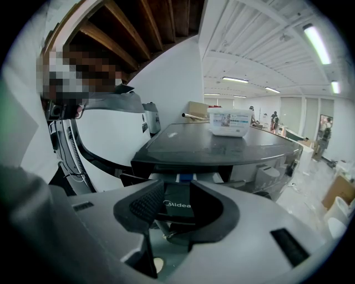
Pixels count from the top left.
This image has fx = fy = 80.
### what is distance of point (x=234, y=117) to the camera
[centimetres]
24.7cm or so.

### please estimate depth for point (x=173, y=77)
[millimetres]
Maybe 1257mm.

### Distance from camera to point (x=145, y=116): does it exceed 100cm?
no

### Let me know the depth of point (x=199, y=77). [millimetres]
The depth is 1278mm.

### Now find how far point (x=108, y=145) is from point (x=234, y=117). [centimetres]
That's roughly 50.9cm.

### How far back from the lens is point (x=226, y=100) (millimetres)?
Somewhere near 4282mm.

